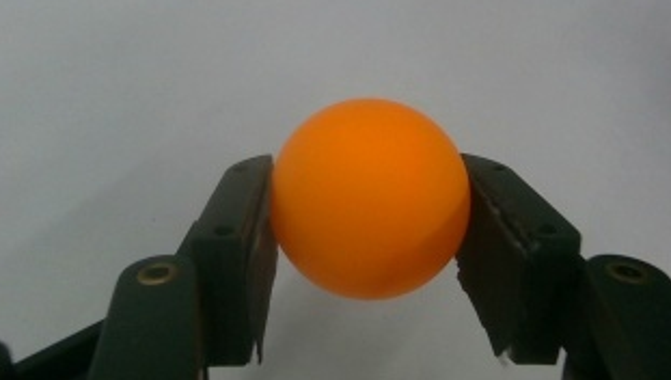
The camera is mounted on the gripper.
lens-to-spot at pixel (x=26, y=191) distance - 14.7 cm
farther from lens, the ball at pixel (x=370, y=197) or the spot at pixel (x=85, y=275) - The spot at pixel (x=85, y=275)
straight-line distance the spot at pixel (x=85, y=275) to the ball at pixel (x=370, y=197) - 11.2 cm
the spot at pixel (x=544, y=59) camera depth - 23.0 cm
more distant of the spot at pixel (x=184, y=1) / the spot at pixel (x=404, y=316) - The spot at pixel (x=184, y=1)
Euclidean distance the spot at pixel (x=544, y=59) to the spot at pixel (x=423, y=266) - 19.2 cm
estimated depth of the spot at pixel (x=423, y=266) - 7.7 cm
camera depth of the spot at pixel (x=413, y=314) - 16.0 cm
